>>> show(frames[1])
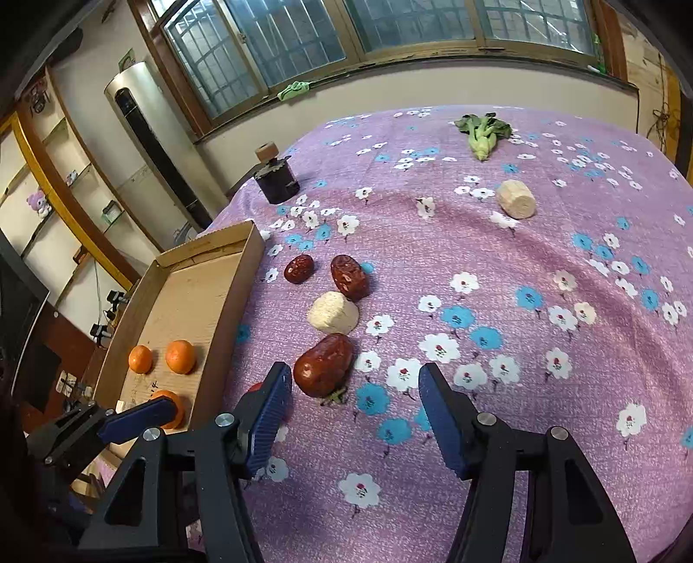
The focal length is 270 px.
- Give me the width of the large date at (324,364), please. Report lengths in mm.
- About 47 millimeters, judging by the image.
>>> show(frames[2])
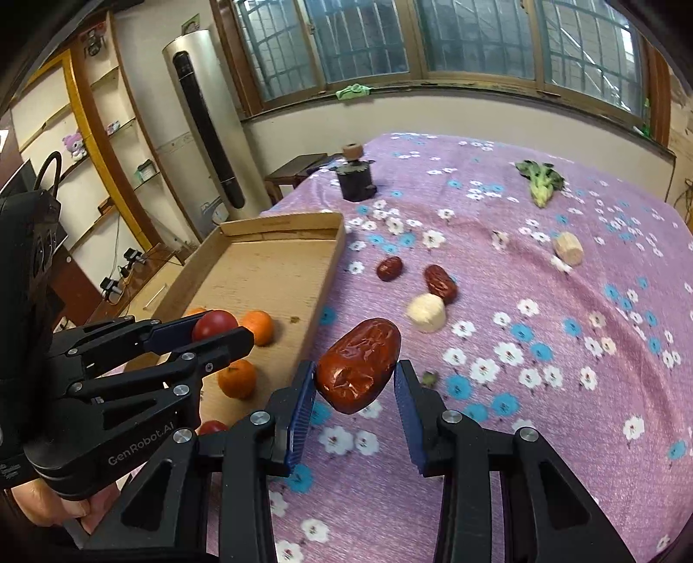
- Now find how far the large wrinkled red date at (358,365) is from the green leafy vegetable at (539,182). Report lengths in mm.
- Roughly 441 millimeters.
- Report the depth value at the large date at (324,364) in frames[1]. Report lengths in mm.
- Approximately 165 millimeters.
